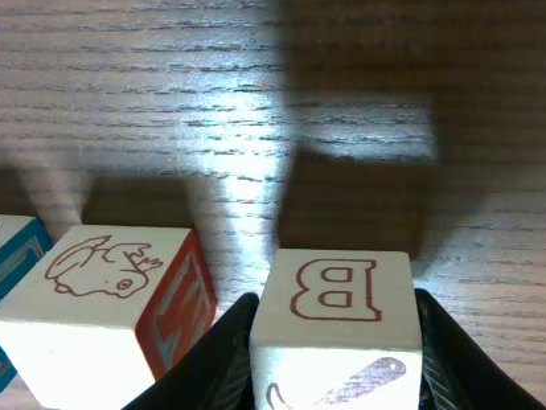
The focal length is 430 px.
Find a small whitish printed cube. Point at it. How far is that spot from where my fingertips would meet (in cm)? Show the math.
Where the fingertips would meet: at (327, 327), depth ≈ 9.5 cm
Small whitish printed cube: at (336, 341), depth ≈ 7.2 cm
Ahead = object depth - fingertip depth = 7.2 - 9.5 = -2.3 cm
Right of the fingertips ≈ 0.2 cm
Down from the fingertips ≈ -0.6 cm
Straight-line distance = √(ahead² + right² + down²) = √((-2.3)² + 0.2² + (-0.6)²) = 2.4 cm
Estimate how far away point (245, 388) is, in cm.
8.0
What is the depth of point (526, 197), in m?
0.086
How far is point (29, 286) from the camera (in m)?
0.085
